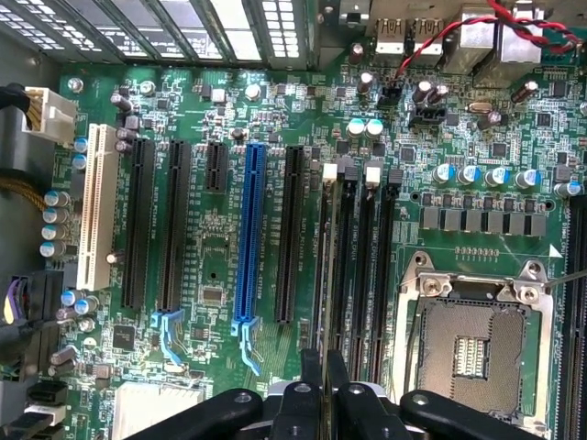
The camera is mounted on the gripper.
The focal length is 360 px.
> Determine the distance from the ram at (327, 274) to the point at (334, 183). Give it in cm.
4.7 cm
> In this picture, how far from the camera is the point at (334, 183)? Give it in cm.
17.8 cm
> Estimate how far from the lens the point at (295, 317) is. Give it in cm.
19.0 cm
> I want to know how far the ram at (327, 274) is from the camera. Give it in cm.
18.6 cm
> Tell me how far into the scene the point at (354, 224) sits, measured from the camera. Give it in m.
0.187 m
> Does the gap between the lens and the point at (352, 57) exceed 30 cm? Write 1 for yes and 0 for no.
0
